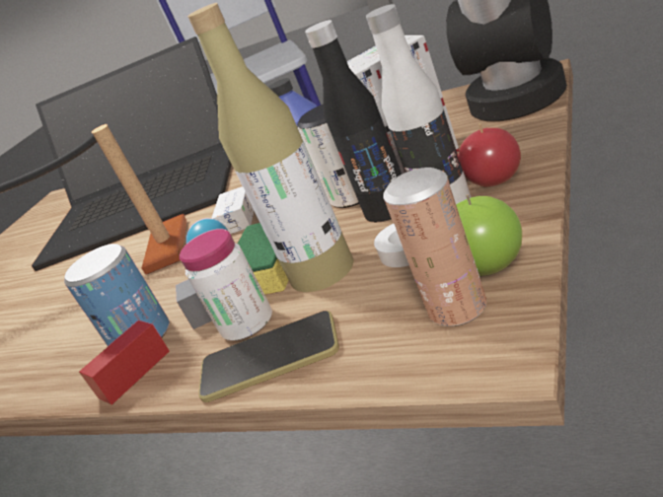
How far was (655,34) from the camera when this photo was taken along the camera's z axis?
2.60 meters

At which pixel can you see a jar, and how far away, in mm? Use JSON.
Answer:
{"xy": [226, 285], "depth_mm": 654}

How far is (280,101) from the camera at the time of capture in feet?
2.14

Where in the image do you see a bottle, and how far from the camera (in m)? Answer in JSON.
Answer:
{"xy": [272, 164], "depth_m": 0.647}

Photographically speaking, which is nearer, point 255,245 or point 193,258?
point 193,258

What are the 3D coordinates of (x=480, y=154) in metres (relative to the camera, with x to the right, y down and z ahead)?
(0.162, -0.102, 0.732)

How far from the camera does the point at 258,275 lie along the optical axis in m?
0.74

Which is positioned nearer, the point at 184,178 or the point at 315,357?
the point at 315,357

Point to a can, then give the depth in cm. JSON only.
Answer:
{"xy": [436, 246], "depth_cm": 54.1}

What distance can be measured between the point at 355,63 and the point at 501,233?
1.079 ft

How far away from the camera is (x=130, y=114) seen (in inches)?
49.57

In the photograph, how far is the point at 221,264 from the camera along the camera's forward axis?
2.129ft

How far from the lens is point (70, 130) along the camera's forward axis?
4.189 feet

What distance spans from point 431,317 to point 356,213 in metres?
0.27

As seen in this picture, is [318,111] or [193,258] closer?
[193,258]

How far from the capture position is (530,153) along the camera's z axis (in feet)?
2.63

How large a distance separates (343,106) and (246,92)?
136 mm

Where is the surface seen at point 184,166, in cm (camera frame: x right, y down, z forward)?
(-27.3, -15.2, 123.2)

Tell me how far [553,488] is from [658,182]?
0.98 metres

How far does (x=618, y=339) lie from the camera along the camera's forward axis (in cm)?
136.4
